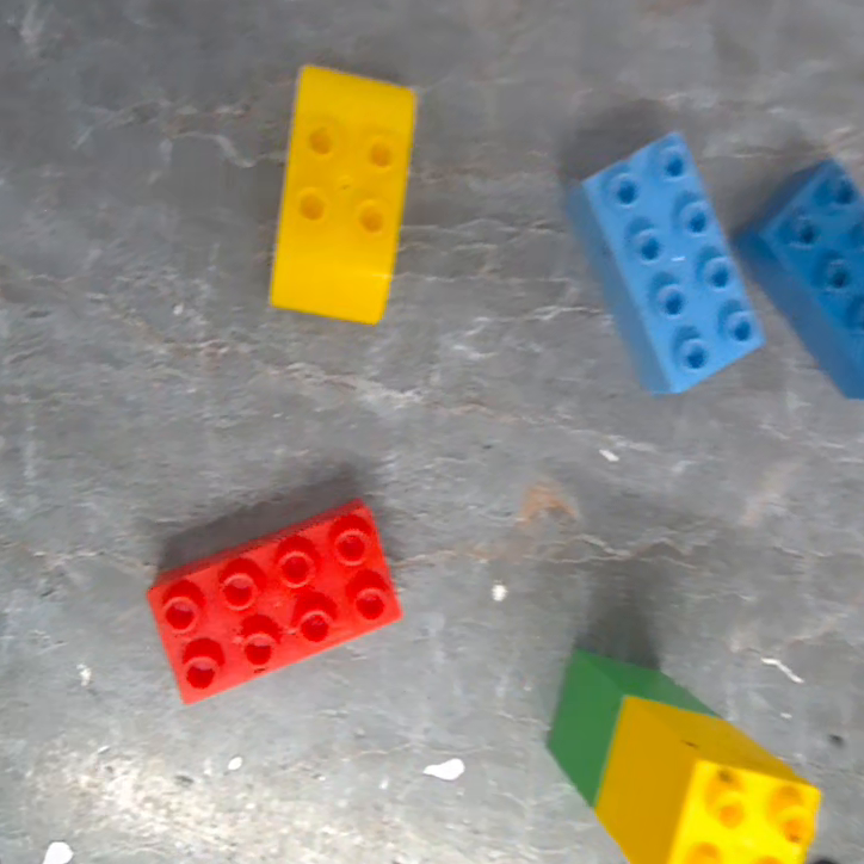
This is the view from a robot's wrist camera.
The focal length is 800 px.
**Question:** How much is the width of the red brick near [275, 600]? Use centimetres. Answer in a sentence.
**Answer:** The real width of the red brick near [275, 600] is roughly 3 cm.

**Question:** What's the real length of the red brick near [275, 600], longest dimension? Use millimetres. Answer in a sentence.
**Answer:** Physically, the red brick near [275, 600] is about 63 mm in length.

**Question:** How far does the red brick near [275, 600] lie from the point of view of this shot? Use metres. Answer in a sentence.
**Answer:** In this image, the depth of the red brick near [275, 600] is roughly 0.22 m.

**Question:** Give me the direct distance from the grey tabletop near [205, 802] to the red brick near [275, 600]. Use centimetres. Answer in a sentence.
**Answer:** Between the grey tabletop near [205, 802] and the red brick near [275, 600], the distance is 7 cm.

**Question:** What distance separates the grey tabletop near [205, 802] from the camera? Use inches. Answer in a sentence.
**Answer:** From where the picture was taken, the grey tabletop near [205, 802] is about 9 in away.

